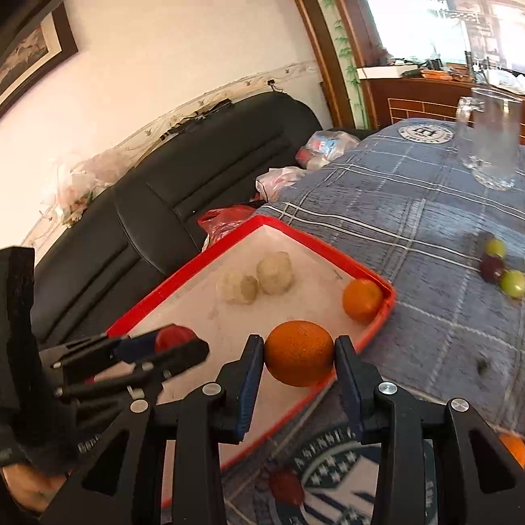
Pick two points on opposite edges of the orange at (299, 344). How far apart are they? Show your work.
Physical size ≈ 3.3 cm
Opposite edges: (299, 320), (299, 387)
Size in the image = 387 − 320 = 67 px
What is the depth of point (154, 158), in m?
0.79
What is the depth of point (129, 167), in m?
0.78
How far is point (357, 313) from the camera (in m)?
0.19
